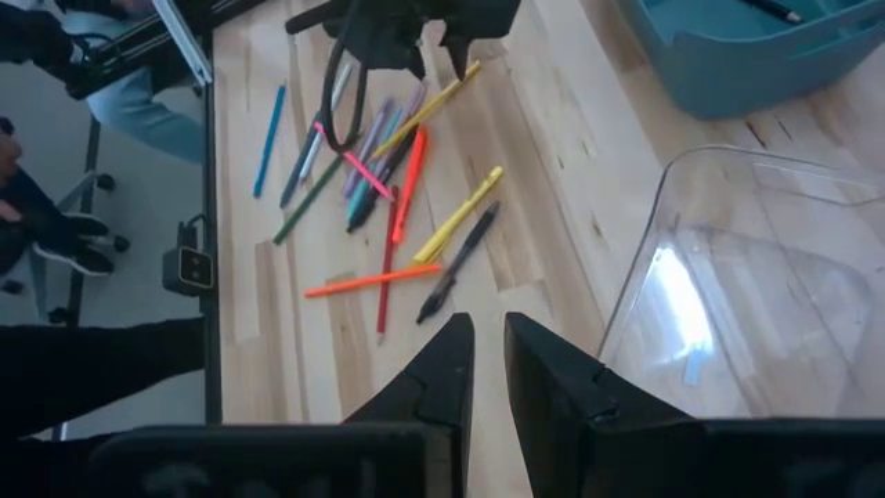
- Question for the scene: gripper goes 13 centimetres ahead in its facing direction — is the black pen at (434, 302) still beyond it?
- yes
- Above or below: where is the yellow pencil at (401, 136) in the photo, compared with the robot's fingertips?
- above
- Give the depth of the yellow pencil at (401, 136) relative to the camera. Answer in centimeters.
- 50.4 centimetres
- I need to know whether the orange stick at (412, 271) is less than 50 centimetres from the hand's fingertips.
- yes
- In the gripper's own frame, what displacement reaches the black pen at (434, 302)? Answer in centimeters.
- left: 2.0 centimetres, then down: 14.0 centimetres, then forward: 28.9 centimetres
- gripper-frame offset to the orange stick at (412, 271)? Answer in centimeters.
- left: 4.1 centimetres, then down: 11.7 centimetres, then forward: 30.8 centimetres
